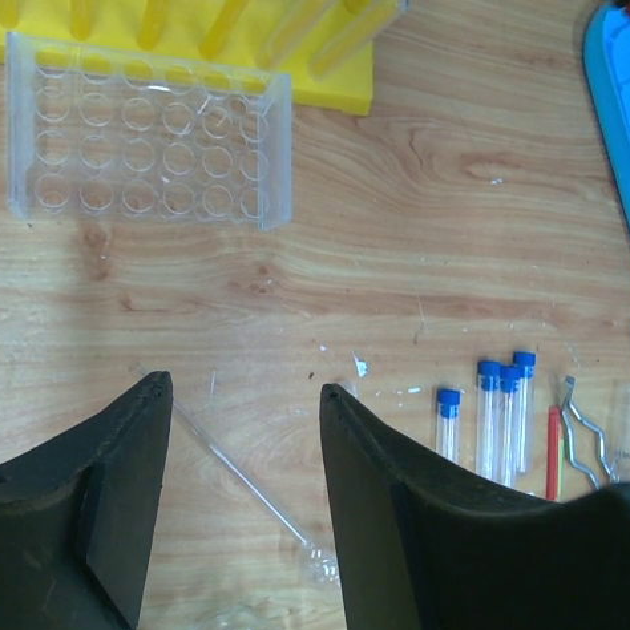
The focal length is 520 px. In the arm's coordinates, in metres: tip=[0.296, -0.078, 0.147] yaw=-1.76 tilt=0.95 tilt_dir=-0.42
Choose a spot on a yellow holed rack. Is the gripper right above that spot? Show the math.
Yellow holed rack: at (251, 33)
Where the gripper would land: (167, 365)
Gap right in the image ≈ 0.036 m
Gap up in the image ≈ 0.179 m
Image right, in the arm's axes = (cos(yaw), sin(yaw)) = (cos(-1.76), sin(-1.76)) = (-0.188, -0.982)
Image up, in the arm's axes = (-sin(yaw), cos(yaw)) = (0.982, -0.188)
Move = gap right × image right + gap up × image up = 0.036 × (-0.188, -0.982) + 0.179 × (0.982, -0.188) = (0.169, -0.069) m
Target = tip + move = (0.296, -0.078) + (0.169, -0.069) = (0.465, -0.147) m
Distance to move = √(0.169² + (-0.069)²) = 0.183 m
Lined up (within 0.02 m)? 0.183 ≥ 0.02, so no
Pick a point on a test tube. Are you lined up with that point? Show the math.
Test tube: at (525, 359)
Where the gripper would land: (167, 365)
Gap right in the image ≈ 0.240 m
Gap up in the image ≈ 0.007 m
Image right, in the arm's axes = (cos(yaw), sin(yaw)) = (cos(-1.76), sin(-1.76)) = (-0.188, -0.982)
Image up, in the arm's axes = (-sin(yaw), cos(yaw)) = (0.982, -0.188)
Move = gap right × image right + gap up × image up = 0.240 × (-0.188, -0.982) + 0.007 × (0.982, -0.188) = (-0.038, -0.237) m
Target = tip + move = (0.296, -0.078) + (-0.038, -0.237) = (0.258, -0.315) m
Distance to move = √((-0.038)² + (-0.237)²) = 0.240 m
Lined up (within 0.02 m)? 0.240 ≥ 0.02, so no
